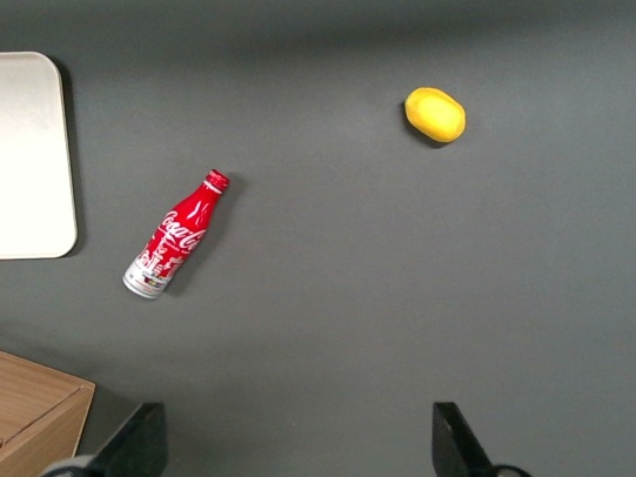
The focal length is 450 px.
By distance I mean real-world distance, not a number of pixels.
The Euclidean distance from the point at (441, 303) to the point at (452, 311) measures 1.9 centimetres.
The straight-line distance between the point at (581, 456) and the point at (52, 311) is 77.9 centimetres.
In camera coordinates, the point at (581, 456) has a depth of 63.4 centimetres.
